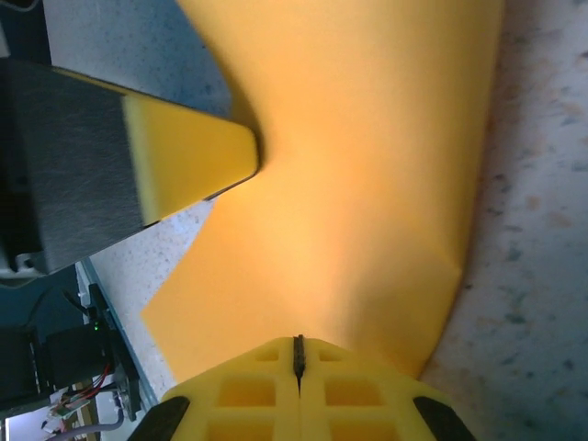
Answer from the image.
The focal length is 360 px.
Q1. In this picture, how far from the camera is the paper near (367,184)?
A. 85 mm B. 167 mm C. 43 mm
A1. A.

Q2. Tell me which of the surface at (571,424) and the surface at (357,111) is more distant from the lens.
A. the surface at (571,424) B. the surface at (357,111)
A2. B.

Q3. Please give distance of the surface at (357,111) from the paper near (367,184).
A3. 17 mm

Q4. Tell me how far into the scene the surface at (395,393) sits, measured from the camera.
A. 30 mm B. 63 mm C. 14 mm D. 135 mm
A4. B.

